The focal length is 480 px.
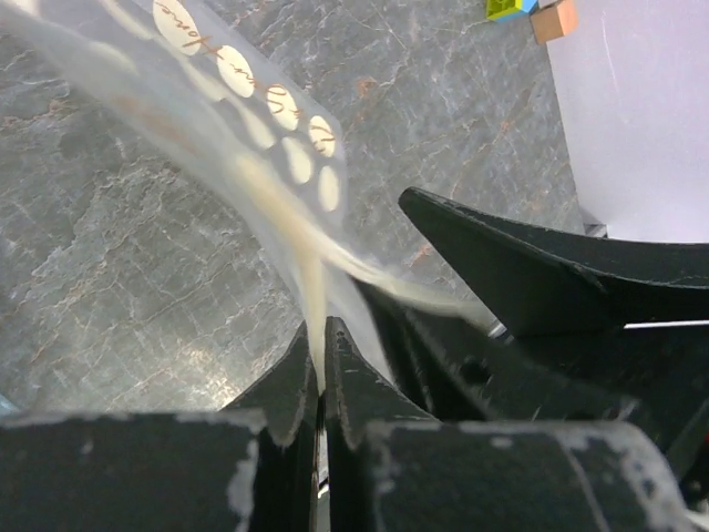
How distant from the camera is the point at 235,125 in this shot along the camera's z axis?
0.312 m

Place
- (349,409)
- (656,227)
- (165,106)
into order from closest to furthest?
(349,409) < (165,106) < (656,227)

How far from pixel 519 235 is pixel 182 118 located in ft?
0.721

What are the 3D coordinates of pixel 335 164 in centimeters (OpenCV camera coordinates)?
(-1.5, -7.7, 36.5)

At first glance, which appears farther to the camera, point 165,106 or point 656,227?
point 656,227

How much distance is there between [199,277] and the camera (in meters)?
0.308

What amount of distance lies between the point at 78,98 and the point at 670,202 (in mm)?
584

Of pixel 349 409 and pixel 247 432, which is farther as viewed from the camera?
pixel 349 409

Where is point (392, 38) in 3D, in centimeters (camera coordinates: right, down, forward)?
(3.0, -18.4, 38.8)

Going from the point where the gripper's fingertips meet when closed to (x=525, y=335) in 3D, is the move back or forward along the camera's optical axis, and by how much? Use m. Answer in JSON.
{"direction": "forward", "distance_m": 0.042}

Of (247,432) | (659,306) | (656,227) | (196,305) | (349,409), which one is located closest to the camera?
(247,432)

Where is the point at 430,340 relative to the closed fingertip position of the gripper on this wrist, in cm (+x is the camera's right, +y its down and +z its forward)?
(3.4, 0.5, 0.5)

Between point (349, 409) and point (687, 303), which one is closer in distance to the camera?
point (349, 409)

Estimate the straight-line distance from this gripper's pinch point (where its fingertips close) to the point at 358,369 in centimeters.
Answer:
5.0

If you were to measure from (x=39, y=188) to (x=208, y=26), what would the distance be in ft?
0.469

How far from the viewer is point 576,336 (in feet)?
0.548

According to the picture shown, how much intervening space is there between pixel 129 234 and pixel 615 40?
0.508 meters

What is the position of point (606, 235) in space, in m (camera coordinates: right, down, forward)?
(0.323, -0.039, 0.630)

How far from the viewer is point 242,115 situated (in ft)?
1.032

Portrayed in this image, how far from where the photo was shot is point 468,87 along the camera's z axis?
44.8cm

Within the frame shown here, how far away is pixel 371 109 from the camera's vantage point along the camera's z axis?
1.254 feet

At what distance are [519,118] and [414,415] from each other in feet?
1.586

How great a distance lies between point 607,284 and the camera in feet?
0.482

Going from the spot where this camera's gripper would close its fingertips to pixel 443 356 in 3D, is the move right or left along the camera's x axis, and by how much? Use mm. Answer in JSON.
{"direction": "right", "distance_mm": 37}

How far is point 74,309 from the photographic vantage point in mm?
265

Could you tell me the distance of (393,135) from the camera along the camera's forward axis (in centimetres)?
39.9

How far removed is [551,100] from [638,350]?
461mm
